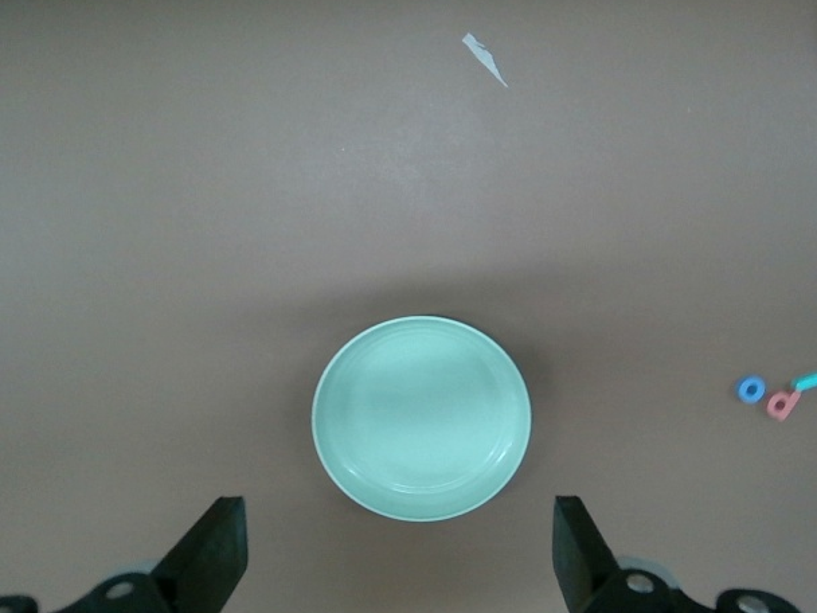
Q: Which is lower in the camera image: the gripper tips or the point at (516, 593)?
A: In the camera image, the point at (516, 593) appears lower than the gripper tips.
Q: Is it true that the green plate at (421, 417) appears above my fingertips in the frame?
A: Yes.
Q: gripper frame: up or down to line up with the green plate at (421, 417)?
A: It's down.
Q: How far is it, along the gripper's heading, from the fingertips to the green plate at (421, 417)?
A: 32.7 centimeters in the pointing direction.
